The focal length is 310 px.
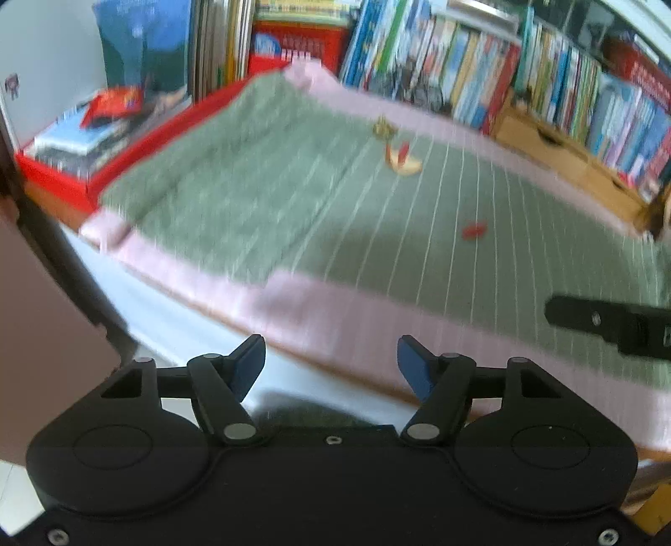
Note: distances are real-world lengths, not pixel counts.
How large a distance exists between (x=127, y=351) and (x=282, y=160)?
0.797m

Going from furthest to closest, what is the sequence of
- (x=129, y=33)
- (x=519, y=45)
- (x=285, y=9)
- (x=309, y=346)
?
1. (x=285, y=9)
2. (x=519, y=45)
3. (x=129, y=33)
4. (x=309, y=346)

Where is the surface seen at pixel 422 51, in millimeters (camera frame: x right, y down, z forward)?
(191, -457, 537)

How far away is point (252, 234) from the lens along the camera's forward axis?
304mm

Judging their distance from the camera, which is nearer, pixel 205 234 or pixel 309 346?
pixel 309 346

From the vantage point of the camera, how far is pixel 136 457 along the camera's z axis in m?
0.043

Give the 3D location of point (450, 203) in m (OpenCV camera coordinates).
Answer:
(0.156, -0.083, 0.393)

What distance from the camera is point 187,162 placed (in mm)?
328

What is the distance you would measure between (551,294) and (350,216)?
0.272m

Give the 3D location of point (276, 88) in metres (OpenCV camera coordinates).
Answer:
(-0.091, -0.287, 0.448)

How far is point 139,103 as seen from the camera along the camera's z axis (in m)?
0.328

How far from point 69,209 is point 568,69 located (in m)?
0.954

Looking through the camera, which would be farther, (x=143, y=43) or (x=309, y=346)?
(x=143, y=43)

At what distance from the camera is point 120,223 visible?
26.5 centimetres

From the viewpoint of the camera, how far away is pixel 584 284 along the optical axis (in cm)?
34.7

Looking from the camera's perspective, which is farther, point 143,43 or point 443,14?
point 443,14

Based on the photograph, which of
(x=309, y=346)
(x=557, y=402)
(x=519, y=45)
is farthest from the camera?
(x=519, y=45)

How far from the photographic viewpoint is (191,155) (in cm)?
33.2

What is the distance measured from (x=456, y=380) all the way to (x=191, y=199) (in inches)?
12.94

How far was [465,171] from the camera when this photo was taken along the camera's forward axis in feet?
1.502

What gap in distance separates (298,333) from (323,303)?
36mm

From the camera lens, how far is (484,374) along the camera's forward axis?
82 mm

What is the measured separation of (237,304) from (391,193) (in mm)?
231
